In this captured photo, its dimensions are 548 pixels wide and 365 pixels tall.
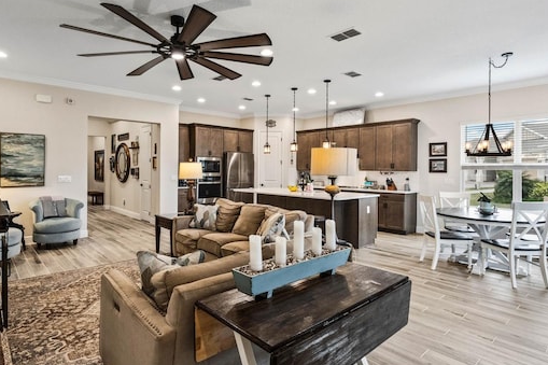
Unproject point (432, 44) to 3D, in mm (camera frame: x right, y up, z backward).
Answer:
(1885, 1646, -3863)

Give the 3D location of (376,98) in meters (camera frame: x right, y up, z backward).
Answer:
(2.16, 1.78, -6.89)

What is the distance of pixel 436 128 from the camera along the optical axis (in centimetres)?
659

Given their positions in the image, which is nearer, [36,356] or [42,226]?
[36,356]

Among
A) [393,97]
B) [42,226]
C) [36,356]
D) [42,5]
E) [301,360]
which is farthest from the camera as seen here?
[393,97]

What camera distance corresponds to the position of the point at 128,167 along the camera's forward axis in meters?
9.00

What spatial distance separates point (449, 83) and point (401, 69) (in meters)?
1.37

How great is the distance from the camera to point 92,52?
4.12 meters

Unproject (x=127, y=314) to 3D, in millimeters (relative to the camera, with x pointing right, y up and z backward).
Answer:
(-778, -701, -1761)

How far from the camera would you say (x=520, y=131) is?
5.66 meters

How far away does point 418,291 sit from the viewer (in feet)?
12.1

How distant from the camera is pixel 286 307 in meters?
1.51

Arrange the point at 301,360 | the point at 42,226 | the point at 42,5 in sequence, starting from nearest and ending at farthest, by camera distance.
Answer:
the point at 301,360 < the point at 42,5 < the point at 42,226

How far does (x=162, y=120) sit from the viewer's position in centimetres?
691

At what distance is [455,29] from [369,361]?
3301mm

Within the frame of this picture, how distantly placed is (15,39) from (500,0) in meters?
5.08

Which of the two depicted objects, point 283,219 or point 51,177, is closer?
point 283,219

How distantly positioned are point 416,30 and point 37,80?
5.72 m

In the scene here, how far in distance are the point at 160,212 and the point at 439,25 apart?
239 inches

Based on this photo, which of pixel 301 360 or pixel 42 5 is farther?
pixel 42 5

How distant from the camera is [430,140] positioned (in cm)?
670

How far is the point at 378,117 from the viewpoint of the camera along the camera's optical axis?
749 cm

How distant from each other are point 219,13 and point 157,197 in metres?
5.05
